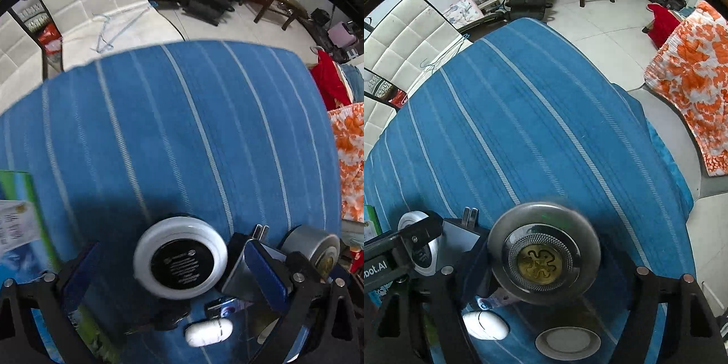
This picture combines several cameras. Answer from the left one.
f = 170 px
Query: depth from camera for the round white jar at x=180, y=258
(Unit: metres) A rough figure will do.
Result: 0.11 metres
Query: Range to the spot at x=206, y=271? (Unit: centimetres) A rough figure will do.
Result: 12 centimetres
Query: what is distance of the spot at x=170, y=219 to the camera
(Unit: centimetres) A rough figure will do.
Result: 11 centimetres
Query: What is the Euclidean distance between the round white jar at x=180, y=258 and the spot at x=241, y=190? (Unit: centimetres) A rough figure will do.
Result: 8 centimetres
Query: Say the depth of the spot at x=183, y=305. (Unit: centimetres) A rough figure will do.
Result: 14 centimetres
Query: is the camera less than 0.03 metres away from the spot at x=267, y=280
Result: no
